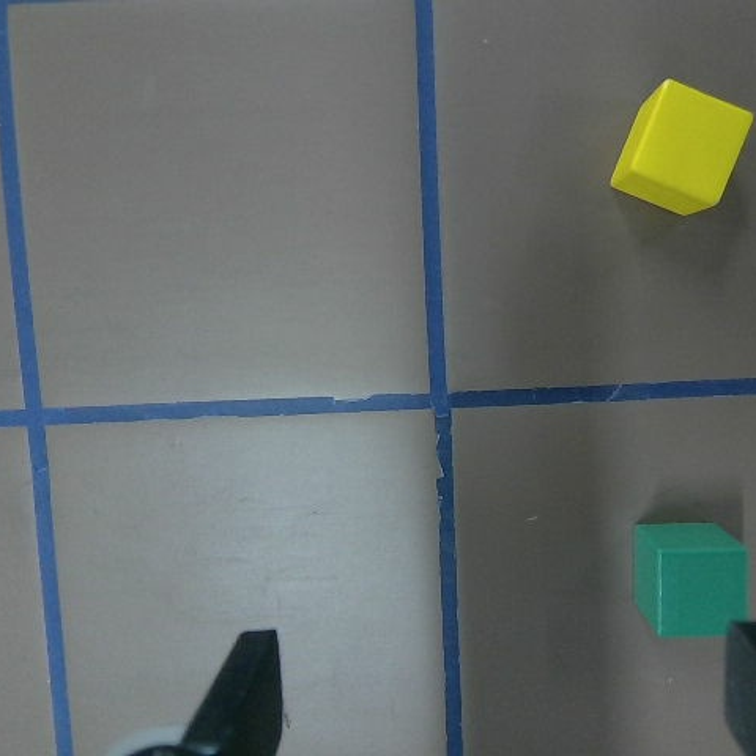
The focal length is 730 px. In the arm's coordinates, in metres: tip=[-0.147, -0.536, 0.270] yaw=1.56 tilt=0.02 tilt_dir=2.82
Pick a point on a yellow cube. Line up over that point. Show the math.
Yellow cube: pixel (685, 137)
Where the gripper would land: (459, 436)
Offset right in the image ≈ 0.113 m
Offset up in the image ≈ 0.160 m
Image right, in the arm's axes = (cos(yaw), sin(yaw)) = (cos(1.56), sin(1.56)) = (0.011, 1.000)
Image up, in the arm's axes = (-sin(yaw), cos(yaw)) = (-1.000, 0.011)
Move = offset right × image right + offset up × image up = 0.113 × (0.011, 1.000) + 0.160 × (-1.000, 0.011) = (-0.159, 0.115) m
Target = tip + move = (-0.147, -0.536) + (-0.159, 0.115) = (-0.306, -0.421) m
Distance to move = √((-0.159)² + 0.115²) = 0.196 m
Lined up already (within 0.02 m)? 0.196 ≥ 0.02, so no
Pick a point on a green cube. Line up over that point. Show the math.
Green cube: pixel (690, 563)
Where the gripper would land: (459, 436)
Offset right in the image ≈ 0.123 m
Offset up in the image ≈ -0.063 m
Image right, in the arm's axes = (cos(yaw), sin(yaw)) = (cos(1.56), sin(1.56)) = (0.011, 1.000)
Image up, in the arm's axes = (-sin(yaw), cos(yaw)) = (-1.000, 0.011)
Move = offset right × image right + offset up × image up = 0.123 × (0.011, 1.000) + (-0.063) × (-1.000, 0.011) = (0.064, 0.122) m
Target = tip + move = (-0.147, -0.536) + (0.064, 0.122) = (-0.083, -0.414) m
Distance to move = √(0.064² + 0.122²) = 0.138 m
Lined up already (within 0.02 m)? 0.138 ≥ 0.02, so no
